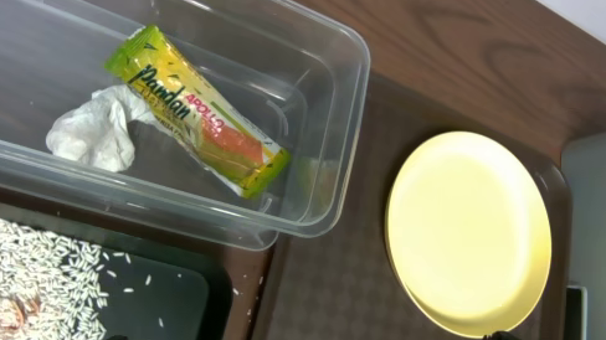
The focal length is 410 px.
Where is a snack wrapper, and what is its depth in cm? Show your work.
Location: (224, 142)
Endpoints: (123, 43), (269, 182)
Span in the image = √((269 − 123)² + (182 − 43)²) = 202 px
True span ≈ 13.4 cm
Depth = focal length × true span ÷ span in the image = 410 × 13.4 ÷ 202 = 27.2 cm
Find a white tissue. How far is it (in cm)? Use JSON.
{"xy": [88, 139], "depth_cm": 24.6}
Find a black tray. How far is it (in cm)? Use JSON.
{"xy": [185, 298], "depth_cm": 28.7}
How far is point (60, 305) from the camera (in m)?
0.26
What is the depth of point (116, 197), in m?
0.27
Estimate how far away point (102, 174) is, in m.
0.19
